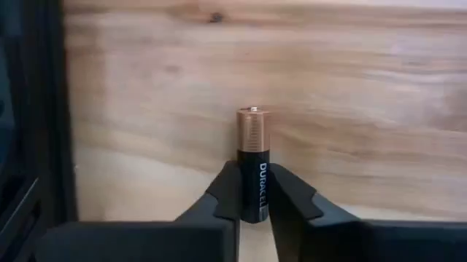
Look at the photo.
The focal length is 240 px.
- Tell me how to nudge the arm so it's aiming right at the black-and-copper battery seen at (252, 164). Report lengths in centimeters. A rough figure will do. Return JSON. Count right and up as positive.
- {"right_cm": 0, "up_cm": 1}
